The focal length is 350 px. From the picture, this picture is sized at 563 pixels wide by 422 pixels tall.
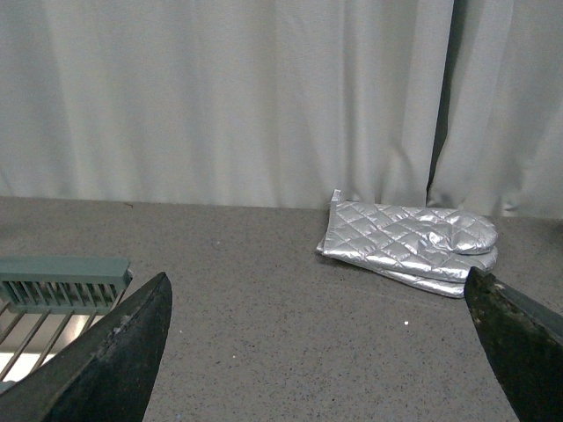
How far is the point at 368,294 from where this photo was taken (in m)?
0.47

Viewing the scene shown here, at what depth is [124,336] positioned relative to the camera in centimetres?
7.3

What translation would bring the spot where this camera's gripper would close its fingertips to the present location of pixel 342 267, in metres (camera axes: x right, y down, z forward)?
(0.080, 0.057, 0.415)

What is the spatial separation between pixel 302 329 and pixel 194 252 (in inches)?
8.23

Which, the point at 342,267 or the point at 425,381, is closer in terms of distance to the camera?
the point at 425,381

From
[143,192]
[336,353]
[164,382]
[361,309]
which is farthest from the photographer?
[143,192]

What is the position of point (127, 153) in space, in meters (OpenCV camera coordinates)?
(-0.264, -0.108, 0.603)

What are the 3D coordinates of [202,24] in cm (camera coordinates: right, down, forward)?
(-11.1, -27.3, 49.5)

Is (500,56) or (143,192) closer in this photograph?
(500,56)

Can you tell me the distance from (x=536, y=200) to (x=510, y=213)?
0.04 metres

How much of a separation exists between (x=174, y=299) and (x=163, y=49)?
0.36 meters

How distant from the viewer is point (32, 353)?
0.41 metres

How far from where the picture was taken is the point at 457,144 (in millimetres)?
557

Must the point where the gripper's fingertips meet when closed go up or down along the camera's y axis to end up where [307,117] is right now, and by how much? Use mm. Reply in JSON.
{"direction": "up", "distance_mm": 175}

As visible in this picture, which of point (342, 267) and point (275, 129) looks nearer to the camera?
point (342, 267)

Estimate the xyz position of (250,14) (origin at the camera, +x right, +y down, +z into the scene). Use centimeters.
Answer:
(-4.3, -28.1, 48.5)

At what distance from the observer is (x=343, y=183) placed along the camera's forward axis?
624mm

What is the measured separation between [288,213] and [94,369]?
57.0 cm

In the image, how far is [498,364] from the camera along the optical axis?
0.279 ft

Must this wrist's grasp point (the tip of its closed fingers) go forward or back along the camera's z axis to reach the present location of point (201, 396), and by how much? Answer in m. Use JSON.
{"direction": "forward", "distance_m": 0.245}

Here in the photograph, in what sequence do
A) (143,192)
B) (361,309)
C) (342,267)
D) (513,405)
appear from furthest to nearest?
1. (143,192)
2. (342,267)
3. (361,309)
4. (513,405)

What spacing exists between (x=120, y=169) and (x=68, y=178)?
4.11 inches

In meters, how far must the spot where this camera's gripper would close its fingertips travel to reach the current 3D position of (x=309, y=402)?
0.29

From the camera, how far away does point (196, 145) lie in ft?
1.94

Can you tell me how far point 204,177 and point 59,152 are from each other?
0.26 m

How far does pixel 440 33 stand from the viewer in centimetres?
47.4

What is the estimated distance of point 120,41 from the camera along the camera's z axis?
51.0 cm
